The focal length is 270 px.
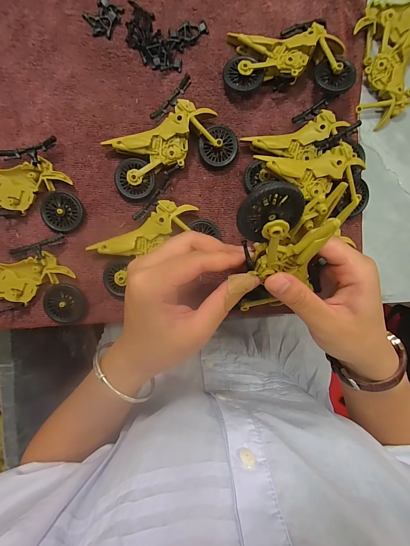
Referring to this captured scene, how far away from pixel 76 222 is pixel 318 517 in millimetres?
285

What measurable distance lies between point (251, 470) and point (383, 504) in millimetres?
82

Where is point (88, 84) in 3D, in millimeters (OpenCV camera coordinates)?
(-109, -176, 247)

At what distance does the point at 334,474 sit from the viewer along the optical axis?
179 mm

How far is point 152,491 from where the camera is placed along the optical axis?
165 mm

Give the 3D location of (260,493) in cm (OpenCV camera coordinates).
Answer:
(3.5, 13.9, 16.7)

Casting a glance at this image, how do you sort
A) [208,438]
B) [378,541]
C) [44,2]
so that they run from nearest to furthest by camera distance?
[378,541]
[208,438]
[44,2]

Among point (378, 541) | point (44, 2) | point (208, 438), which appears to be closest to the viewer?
point (378, 541)

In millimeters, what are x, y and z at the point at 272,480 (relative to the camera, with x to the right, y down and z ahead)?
(45, 136, 174)

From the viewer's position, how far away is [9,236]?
25.1cm

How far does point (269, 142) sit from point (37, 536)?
32.8 cm

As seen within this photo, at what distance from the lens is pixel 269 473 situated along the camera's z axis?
178 mm

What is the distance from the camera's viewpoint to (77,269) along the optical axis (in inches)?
10.13

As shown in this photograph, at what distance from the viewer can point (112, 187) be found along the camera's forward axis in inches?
10.13

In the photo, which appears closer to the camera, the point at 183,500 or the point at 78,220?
the point at 183,500

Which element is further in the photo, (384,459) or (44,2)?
(44,2)

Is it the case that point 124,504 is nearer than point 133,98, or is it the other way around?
point 124,504

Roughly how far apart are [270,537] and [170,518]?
0.06m

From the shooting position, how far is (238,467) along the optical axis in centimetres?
17.8

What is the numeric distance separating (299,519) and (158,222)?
0.23 metres

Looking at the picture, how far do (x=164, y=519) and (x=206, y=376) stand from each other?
163 mm

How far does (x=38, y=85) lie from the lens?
0.803 ft

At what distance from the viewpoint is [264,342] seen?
1.194ft
